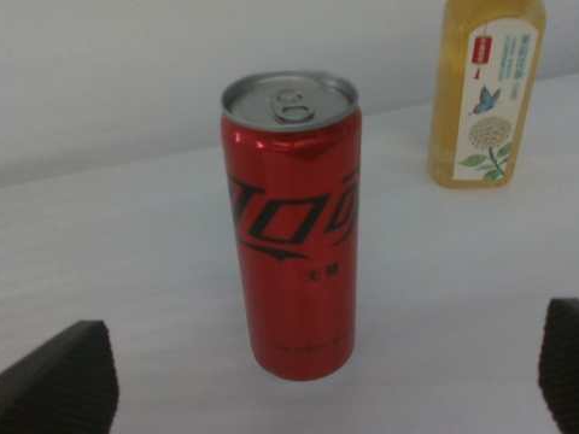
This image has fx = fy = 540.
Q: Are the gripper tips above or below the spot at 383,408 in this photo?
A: above
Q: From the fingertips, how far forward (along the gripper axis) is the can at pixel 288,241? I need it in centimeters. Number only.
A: 10
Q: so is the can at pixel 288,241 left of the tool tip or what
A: yes
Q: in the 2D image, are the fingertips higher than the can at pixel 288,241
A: no
